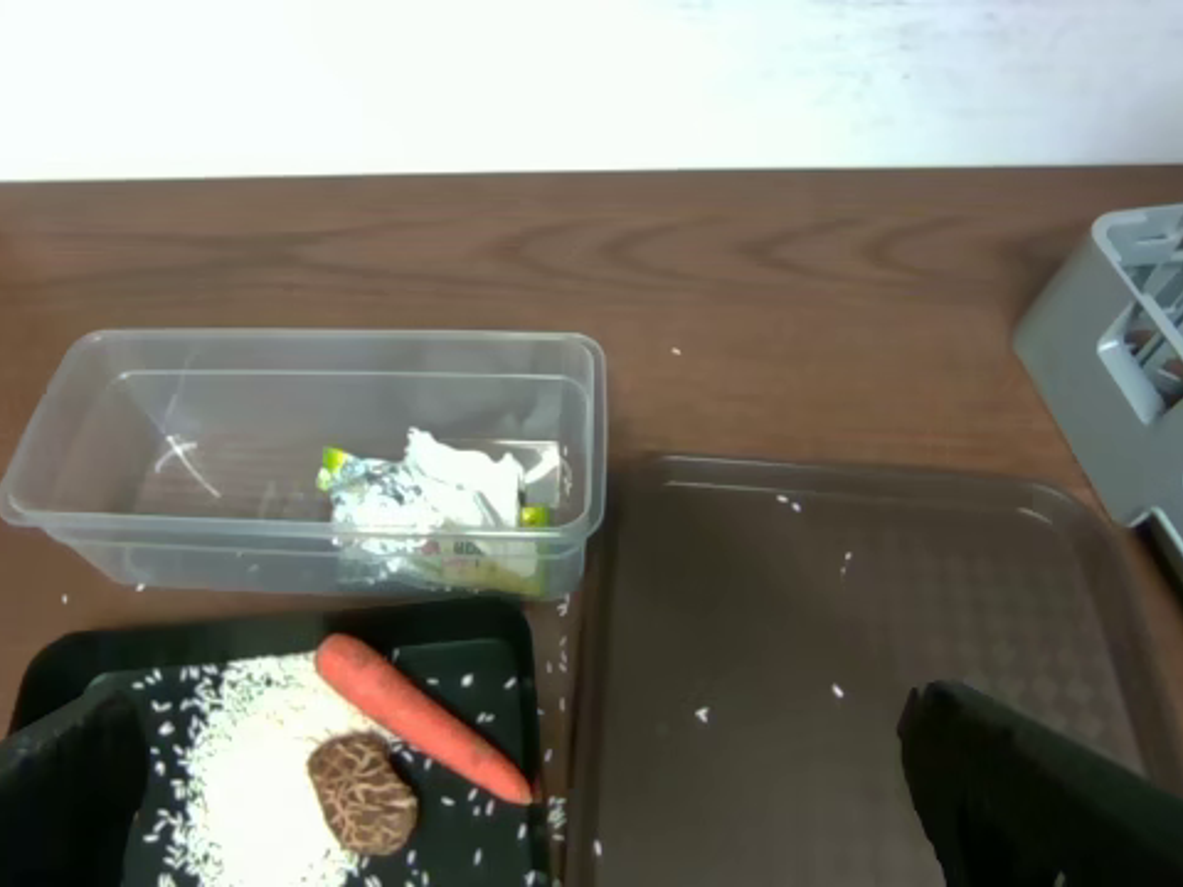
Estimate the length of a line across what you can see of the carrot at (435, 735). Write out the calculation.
Real span ≈ 13.5 cm
Edges: (321, 643), (523, 805)
Span in the image = √((523 − 321)² + (805 − 643)²) = 259 px
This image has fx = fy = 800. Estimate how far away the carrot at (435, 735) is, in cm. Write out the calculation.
Depth = focal length × real span / span in the image = 800 × 13.5 / 259 = 41.7 cm
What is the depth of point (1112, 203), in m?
0.638
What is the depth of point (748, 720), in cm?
42.4
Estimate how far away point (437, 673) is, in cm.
44.6
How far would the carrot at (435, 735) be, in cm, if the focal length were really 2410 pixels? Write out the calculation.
Depth = focal length × real span / span in the image = 2410 × 13.5 / 259 = 125.6 cm
